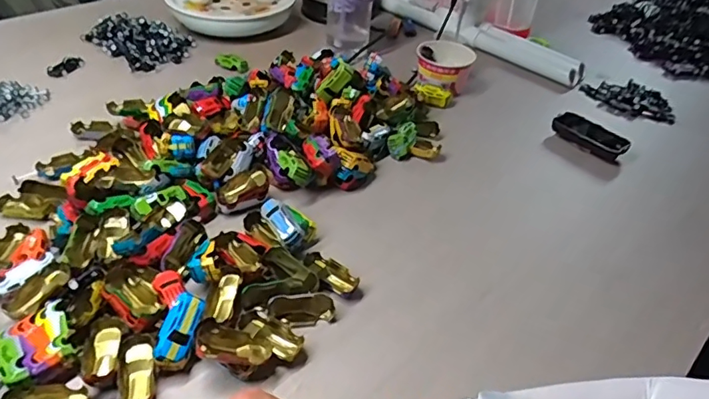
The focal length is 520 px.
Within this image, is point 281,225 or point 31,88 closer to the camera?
point 281,225

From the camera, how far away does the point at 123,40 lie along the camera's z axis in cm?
93.3

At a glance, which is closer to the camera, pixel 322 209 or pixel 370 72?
pixel 322 209

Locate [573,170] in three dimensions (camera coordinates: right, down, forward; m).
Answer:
(0.302, -0.040, 0.712)

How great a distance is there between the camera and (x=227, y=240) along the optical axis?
22.65 inches

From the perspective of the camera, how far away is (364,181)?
689mm

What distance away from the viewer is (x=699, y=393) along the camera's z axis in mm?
351

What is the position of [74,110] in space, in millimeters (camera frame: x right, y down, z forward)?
(-429, -136, 793)

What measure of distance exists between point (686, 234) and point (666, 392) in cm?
33.1

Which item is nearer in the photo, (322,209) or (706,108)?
(322,209)

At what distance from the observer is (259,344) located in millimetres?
470

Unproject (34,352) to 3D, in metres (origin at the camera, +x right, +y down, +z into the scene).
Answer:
(-0.273, 0.130, 0.440)

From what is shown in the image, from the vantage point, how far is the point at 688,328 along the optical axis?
528 millimetres

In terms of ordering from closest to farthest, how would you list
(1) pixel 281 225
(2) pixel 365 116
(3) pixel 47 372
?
1. (3) pixel 47 372
2. (1) pixel 281 225
3. (2) pixel 365 116

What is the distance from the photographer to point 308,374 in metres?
0.477

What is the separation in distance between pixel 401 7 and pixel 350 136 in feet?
1.669

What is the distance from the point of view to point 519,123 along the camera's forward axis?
0.767 m

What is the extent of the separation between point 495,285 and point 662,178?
307 millimetres

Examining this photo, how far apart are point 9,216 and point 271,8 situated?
637mm

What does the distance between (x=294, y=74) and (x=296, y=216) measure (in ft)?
0.905

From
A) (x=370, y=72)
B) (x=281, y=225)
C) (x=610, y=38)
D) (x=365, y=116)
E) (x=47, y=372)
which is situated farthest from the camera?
(x=610, y=38)

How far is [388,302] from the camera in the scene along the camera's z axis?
55.0cm

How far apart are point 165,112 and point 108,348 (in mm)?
345
